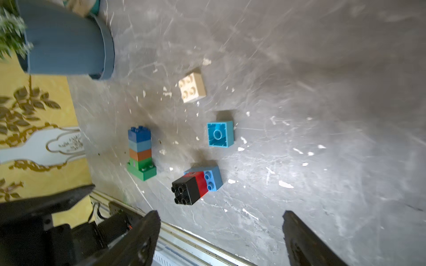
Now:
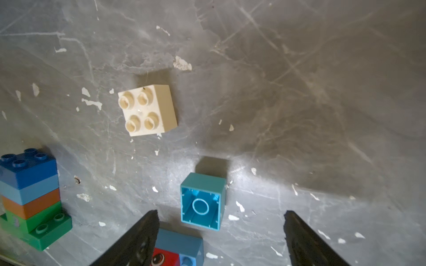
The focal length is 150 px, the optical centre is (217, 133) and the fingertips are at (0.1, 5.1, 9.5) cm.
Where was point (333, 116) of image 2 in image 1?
[285, 68]
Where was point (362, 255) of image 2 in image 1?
[328, 163]
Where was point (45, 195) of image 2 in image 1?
[146, 150]
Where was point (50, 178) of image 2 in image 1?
[148, 141]
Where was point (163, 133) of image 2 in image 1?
[200, 101]
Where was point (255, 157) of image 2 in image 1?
[247, 104]
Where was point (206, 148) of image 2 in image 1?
[221, 105]
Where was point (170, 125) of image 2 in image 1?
[201, 92]
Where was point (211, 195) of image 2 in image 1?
[222, 125]
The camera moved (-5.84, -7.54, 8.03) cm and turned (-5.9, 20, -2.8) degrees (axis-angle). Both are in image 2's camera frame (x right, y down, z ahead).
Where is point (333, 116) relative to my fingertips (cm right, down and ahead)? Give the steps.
Same point in image 1: (285, 68)
Lens distortion: small
With the camera's turn undone = (285, 68) rotated by (5.9, -20, 2.8) degrees = (233, 58)
Disparity in x = 233 - 333 = -100 px
Pixels from centre = 233 - 217 = 16 px
Depth = (focal length * move right - pixels from centre * move ahead) / disparity = (150 * (-5.84) - 16 * 8.03) / (-100) = (-876 - 128.48) / (-100) = -1004.48 / (-100) = 10.0 cm
Right of the camera = (x - centre x) * depth / focal length = (333 - 217) * 10.0 / 150 = 7.7 cm
Down from the camera = (y - centre y) * depth / focal length = (116 - 133) * 10.0 / 150 = -1.1 cm
Offset = (right, down, depth) - fingertips = (7.7, -1.1, 10.0) - (0.1, 5.1, 9.5) = (7.6, -6.2, 0.5) cm
Between the fingers? no
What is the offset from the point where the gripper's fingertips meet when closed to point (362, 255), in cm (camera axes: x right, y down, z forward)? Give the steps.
Same point in image 1: (328, 163)
Lens distortion: small
With the camera's turn undone = (328, 163) rotated by (5.9, -20, 2.8) degrees = (260, 147)
Disparity in y = 147 - 255 = -108 px
Pixels from centre = 147 - 133 = 14 px
Depth = (focal length * move down - pixels from centre * move ahead) / disparity = (150 * (-7.54) - 14 * 8.03) / (-108) = (-1131 - 112.42) / (-108) = -1243.42 / (-108) = 11.5 cm
Right of the camera ≈ 11.1 cm
Down from the camera ≈ 8.8 cm
Offset = (right, down, depth) - fingertips = (11.1, 8.8, 11.5) - (0.1, 5.1, 9.5) = (11.0, 3.7, 2.0) cm
Between the fingers? no
